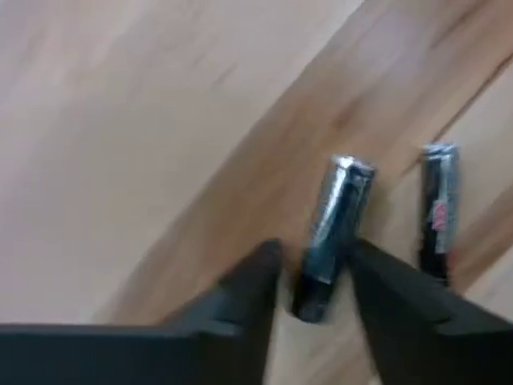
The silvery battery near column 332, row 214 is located 2.1 cm from the end effector's fingertips.
